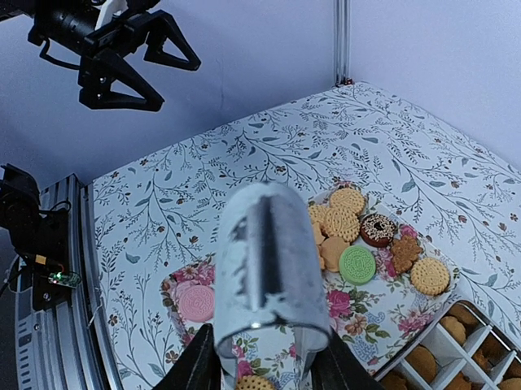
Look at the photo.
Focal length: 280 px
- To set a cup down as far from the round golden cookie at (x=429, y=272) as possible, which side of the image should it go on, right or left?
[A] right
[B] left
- [B] left
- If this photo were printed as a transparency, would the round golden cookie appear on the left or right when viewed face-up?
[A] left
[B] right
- [B] right
